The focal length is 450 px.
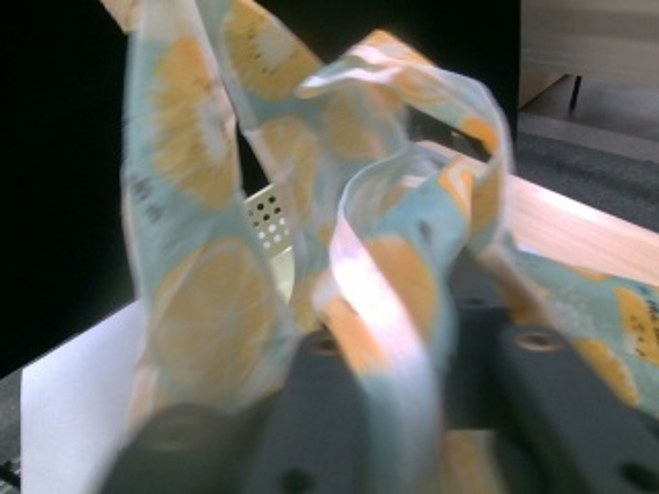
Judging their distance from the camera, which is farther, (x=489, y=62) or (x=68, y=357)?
(x=489, y=62)

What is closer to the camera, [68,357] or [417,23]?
[68,357]

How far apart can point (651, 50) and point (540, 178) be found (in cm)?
46.8

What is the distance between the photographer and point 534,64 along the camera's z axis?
1.539m

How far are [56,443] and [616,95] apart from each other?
1.956 metres

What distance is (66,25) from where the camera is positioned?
80.1 centimetres

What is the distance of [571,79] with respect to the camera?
5.959ft

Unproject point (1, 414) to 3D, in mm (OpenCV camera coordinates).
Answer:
(-1027, 528, 1489)

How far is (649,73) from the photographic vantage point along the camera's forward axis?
4.082ft

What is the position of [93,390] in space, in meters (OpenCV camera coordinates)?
(-0.240, 0.147, 0.478)

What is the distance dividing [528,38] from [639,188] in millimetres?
642

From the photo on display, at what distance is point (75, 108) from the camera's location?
2.866 ft

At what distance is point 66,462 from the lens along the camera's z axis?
0.421 m

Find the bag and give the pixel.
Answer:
(198,299)

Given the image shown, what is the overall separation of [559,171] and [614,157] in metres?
0.183

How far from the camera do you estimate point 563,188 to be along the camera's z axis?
138.5cm

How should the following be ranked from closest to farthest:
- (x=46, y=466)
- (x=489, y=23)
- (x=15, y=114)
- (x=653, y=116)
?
(x=46, y=466) → (x=15, y=114) → (x=489, y=23) → (x=653, y=116)

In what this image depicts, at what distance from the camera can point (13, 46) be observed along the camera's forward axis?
784 millimetres
